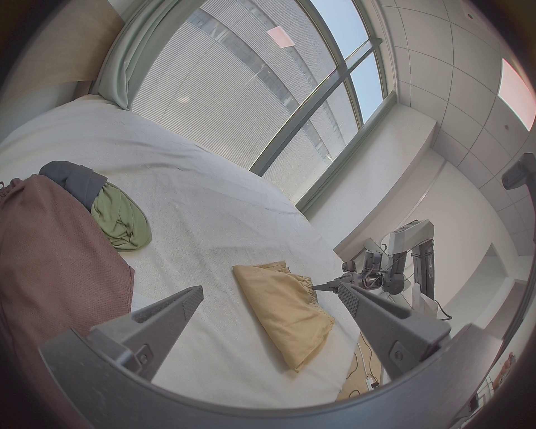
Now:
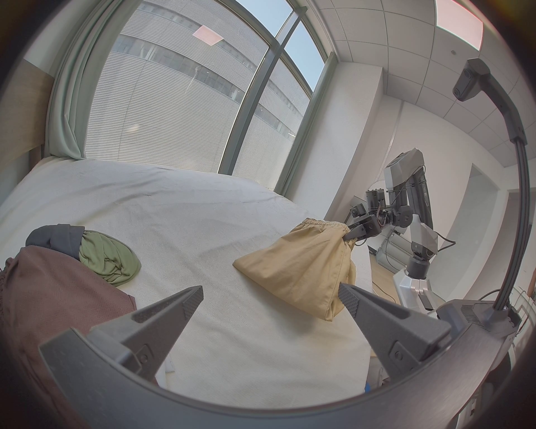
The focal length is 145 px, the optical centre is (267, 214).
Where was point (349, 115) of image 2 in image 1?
[391, 157]
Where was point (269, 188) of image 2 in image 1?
[292, 201]
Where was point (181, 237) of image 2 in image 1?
[200, 224]
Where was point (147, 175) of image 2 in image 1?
[185, 149]
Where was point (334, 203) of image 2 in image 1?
[348, 238]
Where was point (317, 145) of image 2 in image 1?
[351, 176]
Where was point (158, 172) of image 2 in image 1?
[195, 150]
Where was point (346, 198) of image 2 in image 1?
[361, 237]
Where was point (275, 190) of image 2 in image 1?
[297, 206]
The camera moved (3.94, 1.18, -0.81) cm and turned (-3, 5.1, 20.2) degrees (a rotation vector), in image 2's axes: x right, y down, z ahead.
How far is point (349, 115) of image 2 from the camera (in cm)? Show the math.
In image 1: (391, 157)
Lens distortion: too large to triangulate
Depth by eye ≈ 168.0 cm
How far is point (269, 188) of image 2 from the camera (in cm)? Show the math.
In image 1: (292, 201)
Lens distortion: small
With the camera's turn undone = (292, 201) rotated by (3, -5.1, -20.2) degrees = (272, 188)
Parallax in x = 272 - 269 = 3 px, too small to triangulate
Depth by eye ≈ 224.4 cm
